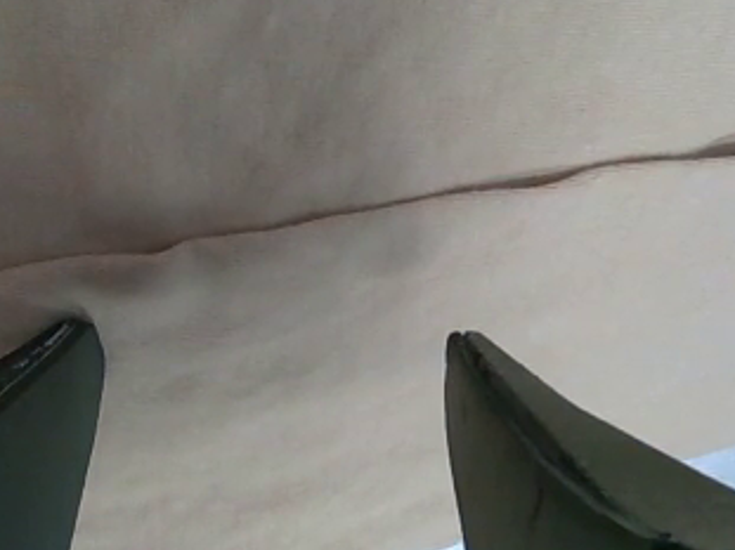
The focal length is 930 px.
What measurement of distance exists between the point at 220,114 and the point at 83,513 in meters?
0.09

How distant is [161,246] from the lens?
142mm

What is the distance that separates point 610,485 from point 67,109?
0.263 feet

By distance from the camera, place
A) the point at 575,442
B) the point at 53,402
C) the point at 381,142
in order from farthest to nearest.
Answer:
the point at 381,142, the point at 53,402, the point at 575,442

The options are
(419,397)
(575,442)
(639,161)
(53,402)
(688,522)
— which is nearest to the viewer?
(688,522)

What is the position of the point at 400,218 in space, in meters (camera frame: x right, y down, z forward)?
(0.005, -0.010, 0.161)

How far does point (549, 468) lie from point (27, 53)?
77mm

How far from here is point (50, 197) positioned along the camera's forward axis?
0.415 feet

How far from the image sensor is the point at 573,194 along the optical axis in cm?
17.6

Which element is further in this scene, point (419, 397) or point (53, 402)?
point (419, 397)

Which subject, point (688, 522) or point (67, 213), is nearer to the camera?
point (688, 522)

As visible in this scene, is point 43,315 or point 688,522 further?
point 43,315

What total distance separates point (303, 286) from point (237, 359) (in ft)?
0.06

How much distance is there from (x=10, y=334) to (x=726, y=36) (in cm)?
13.1

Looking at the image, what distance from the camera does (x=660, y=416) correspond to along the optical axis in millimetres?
262

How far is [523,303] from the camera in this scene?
195 mm

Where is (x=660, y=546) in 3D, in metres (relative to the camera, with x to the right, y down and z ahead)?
(0.020, 0.019, 0.066)

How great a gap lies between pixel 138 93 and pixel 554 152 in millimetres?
79

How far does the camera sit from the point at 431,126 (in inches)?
5.89

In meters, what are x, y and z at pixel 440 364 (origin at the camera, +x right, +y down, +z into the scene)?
(0.015, 0.019, 0.198)

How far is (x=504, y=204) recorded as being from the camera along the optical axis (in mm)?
170

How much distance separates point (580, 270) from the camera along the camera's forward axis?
195 mm

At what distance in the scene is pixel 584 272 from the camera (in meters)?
0.20
